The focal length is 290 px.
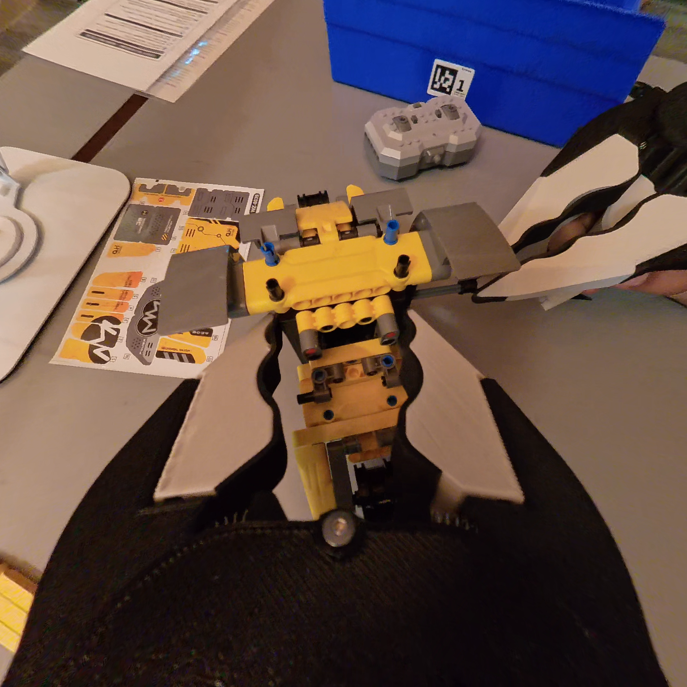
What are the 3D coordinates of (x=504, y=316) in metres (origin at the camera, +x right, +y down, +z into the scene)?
(0.134, -0.023, 0.241)

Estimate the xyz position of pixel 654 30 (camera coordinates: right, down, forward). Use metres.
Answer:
(0.224, -0.226, 0.209)

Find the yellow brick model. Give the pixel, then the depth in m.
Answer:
(334, 267), 0.113 m

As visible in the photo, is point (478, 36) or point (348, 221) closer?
point (348, 221)

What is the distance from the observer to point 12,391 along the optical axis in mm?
217

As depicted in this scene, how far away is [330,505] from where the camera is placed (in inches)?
4.99

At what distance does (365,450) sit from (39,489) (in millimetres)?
228

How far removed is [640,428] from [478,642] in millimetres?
263

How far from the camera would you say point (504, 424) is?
0.08 m

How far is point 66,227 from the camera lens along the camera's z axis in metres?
0.26

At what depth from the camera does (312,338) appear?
0.11m

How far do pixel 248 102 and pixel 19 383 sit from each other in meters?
0.35

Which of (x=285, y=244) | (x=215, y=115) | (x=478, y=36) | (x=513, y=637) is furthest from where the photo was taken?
(x=215, y=115)

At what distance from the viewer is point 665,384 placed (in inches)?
8.76

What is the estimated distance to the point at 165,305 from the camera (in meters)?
0.10

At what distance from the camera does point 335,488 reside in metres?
0.13

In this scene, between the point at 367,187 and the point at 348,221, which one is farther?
the point at 367,187

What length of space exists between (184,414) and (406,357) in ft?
0.24
